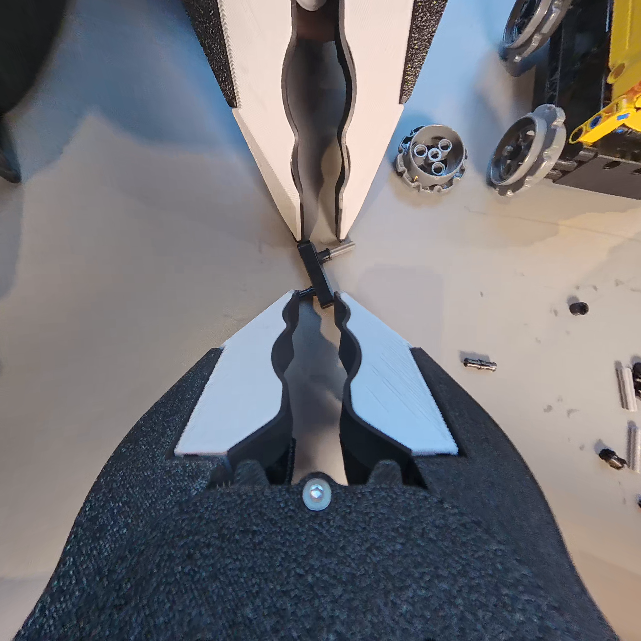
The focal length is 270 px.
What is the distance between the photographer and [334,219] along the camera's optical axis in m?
0.16

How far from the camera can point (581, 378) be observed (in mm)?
152

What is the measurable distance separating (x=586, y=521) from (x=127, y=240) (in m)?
0.30

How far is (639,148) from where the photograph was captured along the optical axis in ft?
0.43

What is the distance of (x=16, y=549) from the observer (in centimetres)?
14.7

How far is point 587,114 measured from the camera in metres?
0.14

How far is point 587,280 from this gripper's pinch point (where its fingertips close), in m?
0.15

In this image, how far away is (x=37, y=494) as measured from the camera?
14.9 cm

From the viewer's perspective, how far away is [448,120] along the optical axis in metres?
0.16

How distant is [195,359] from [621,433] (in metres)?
0.24

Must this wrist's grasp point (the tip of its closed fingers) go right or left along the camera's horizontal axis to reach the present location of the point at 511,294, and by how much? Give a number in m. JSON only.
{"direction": "right", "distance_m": 0.110}

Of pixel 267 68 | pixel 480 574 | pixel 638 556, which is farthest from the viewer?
pixel 638 556

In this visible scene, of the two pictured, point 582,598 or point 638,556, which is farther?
point 638,556

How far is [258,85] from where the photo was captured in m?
0.10

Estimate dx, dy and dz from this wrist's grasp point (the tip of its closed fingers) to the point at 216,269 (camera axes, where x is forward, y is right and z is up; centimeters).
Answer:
(0.4, -6.1, 1.5)

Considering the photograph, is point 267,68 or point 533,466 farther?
point 533,466

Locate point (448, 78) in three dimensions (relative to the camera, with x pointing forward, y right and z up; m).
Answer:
(0.164, 0.078, 0.147)

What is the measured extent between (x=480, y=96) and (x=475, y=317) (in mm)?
134

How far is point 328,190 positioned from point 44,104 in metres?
0.18

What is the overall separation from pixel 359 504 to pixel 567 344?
0.555ft

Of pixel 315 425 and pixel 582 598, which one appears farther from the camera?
pixel 315 425

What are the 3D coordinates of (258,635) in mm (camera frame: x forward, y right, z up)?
(37, -8, -43)

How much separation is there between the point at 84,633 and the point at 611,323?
23.4cm

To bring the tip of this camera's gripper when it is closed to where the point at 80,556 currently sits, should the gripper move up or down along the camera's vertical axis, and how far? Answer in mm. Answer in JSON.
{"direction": "down", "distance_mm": 55}

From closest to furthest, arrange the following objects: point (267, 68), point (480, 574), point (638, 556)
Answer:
point (480, 574), point (267, 68), point (638, 556)

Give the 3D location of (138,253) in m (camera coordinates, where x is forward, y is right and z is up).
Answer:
(0.158, -0.107, 0.039)

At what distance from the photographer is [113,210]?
0.523 feet
